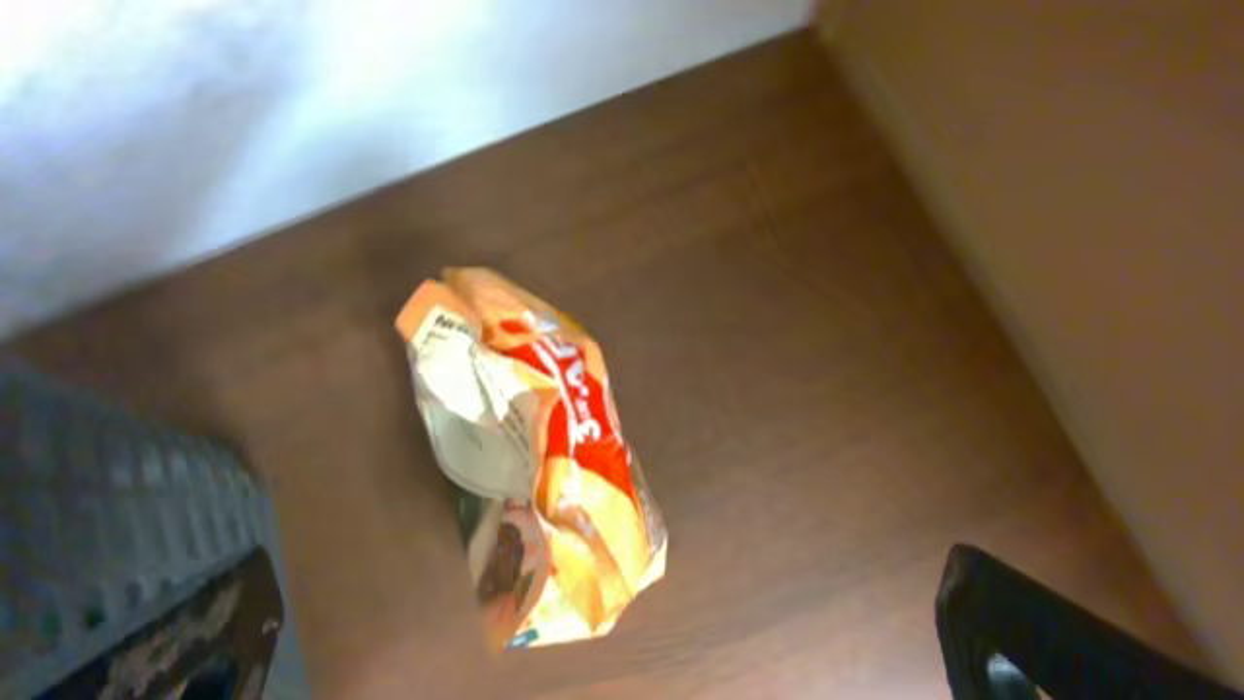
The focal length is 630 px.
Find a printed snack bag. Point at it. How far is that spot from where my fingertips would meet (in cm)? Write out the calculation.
Where the fingertips would meet: at (615, 579), depth ≈ 9.5 cm
Printed snack bag: at (558, 518), depth ≈ 28.9 cm
Forward = object depth − fingertip depth = 28.9 − 9.5 = 19.4 cm
Right of the fingertips ≈ -2.6 cm
Down from the fingertips ≈ 4.3 cm
Distance = √(forward² + right² + down²) = √(19.4² + (-2.6)² + 4.3²) = 20.0 cm
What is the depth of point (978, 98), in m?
0.42
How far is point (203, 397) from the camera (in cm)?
47.0
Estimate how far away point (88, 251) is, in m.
0.45
